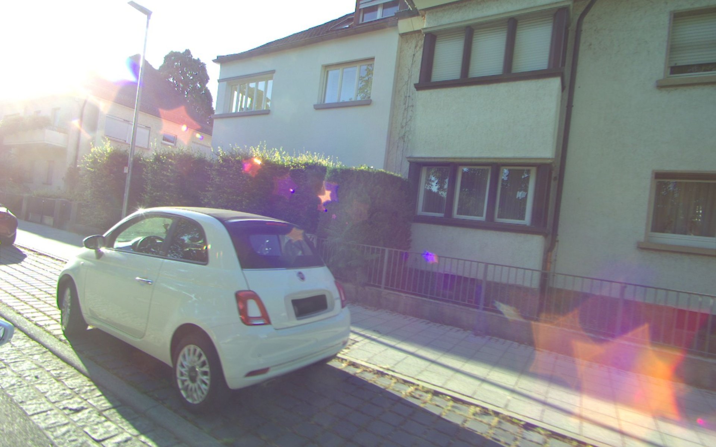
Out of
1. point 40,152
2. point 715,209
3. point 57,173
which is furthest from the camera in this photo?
point 40,152

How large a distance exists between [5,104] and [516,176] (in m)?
34.9

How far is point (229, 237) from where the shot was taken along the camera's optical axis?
3.04 metres

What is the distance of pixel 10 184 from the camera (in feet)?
63.1

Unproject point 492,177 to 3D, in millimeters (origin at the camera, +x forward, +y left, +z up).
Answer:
(7941, -2866, 1170)

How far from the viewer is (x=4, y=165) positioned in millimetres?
20389

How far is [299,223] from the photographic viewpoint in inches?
353

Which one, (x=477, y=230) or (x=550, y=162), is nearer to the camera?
(x=550, y=162)

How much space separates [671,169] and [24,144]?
3117cm

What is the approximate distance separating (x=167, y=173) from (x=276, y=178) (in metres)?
3.63

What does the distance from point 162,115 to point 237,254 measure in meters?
26.4

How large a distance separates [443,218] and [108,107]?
75.4ft

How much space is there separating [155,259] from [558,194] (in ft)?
25.3

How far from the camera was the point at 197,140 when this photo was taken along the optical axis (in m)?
27.8

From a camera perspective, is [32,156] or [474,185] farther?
[32,156]

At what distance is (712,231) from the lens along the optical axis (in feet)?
23.4

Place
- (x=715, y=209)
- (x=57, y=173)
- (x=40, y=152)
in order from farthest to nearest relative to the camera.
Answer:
1. (x=40, y=152)
2. (x=57, y=173)
3. (x=715, y=209)

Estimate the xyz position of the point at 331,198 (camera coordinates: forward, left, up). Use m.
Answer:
(7.68, 0.59, 0.70)

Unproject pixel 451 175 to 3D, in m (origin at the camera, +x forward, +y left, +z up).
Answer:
(8.45, -2.10, 1.29)

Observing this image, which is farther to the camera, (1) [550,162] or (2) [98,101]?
(2) [98,101]

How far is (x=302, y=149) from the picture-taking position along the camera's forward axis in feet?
38.3

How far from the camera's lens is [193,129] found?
26.9 meters

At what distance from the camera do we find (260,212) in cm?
931
